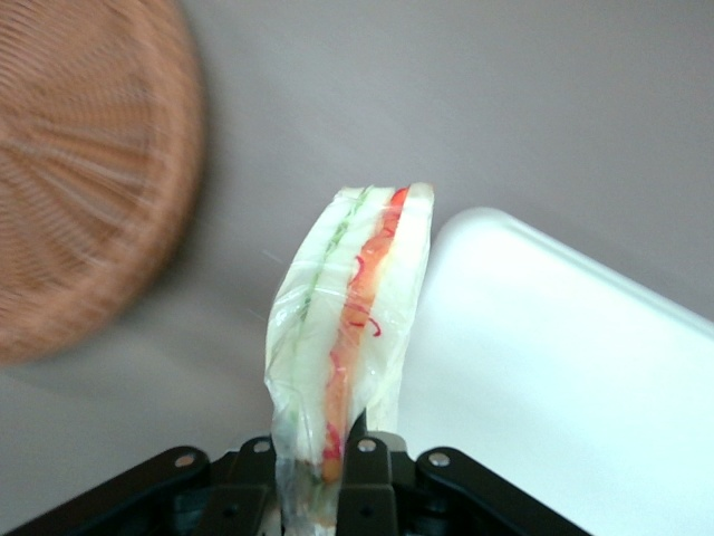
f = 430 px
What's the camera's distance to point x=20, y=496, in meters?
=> 0.322 m
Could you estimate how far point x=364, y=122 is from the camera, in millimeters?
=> 290 mm
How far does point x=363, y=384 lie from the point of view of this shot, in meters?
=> 0.134 m
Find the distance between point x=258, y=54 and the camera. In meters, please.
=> 0.284 m
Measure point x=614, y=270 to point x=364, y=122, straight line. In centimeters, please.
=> 20.3 cm
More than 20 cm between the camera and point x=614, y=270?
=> yes
